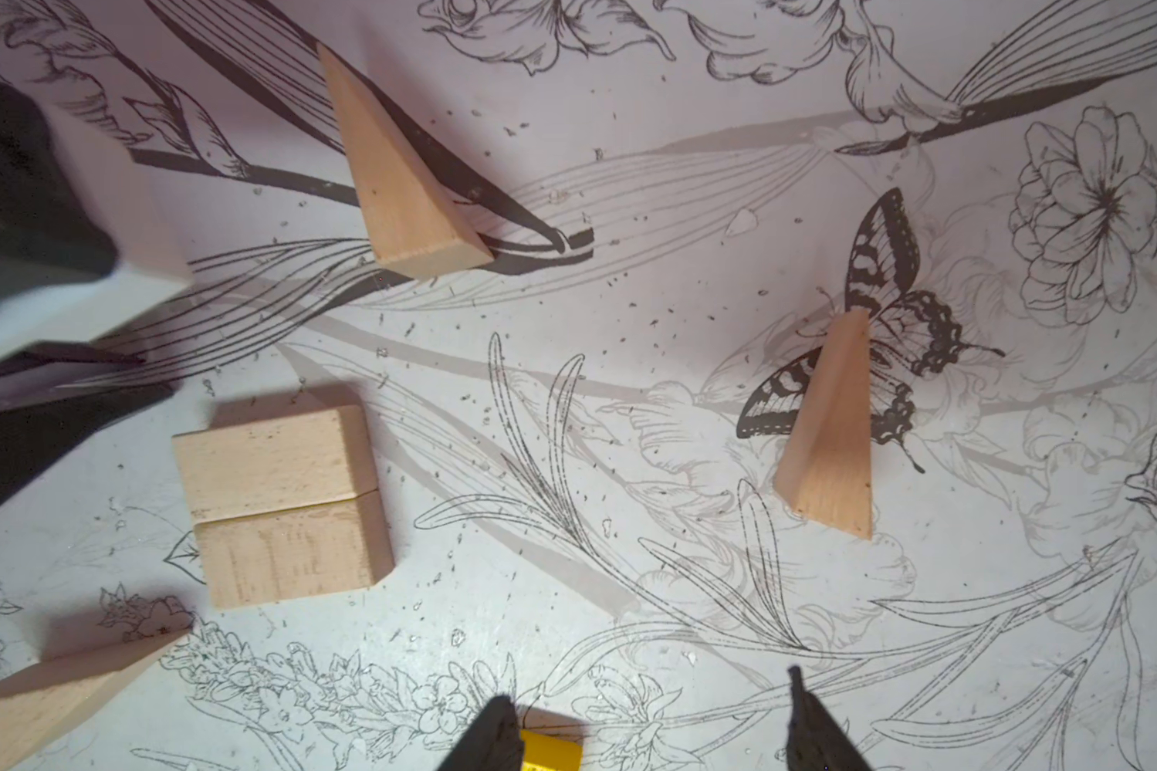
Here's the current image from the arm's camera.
Query: From this photo, how wide is the small tan block near [310, 549] in mm?
Result: about 28 mm
Query: What is the real-world size of the small tan block near [310, 549] at its longest in mm?
Result: about 63 mm
Query: how far is the printed butterfly near [918, 344] from the yellow wooden bar near [552, 759] in real life
In mm, please.
Result: about 189 mm
